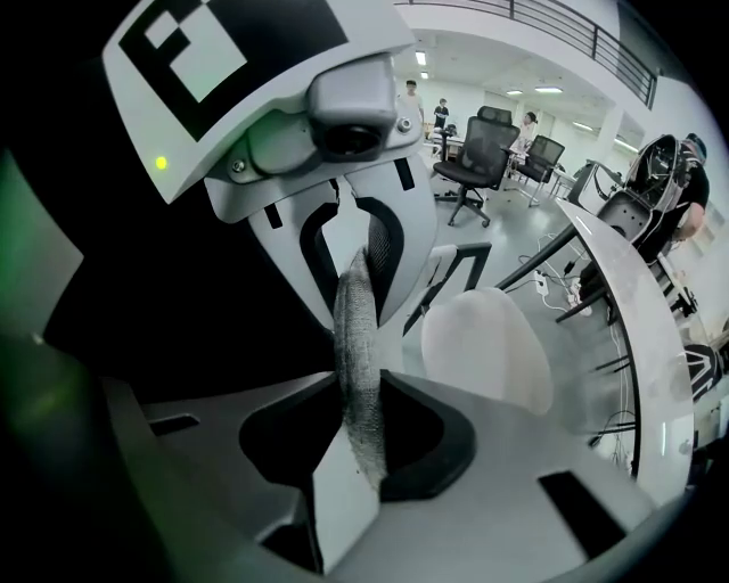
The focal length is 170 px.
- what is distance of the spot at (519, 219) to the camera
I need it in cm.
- approximately 154.4 cm
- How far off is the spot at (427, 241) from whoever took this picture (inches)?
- approximately 4.4 in
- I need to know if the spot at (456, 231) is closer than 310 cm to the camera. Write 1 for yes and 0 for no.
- 1
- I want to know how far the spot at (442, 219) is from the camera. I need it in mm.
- approximately 1509 mm
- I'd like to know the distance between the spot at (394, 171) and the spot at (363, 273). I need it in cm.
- approximately 7.1 cm
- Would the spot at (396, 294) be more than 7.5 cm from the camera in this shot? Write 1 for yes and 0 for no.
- 1
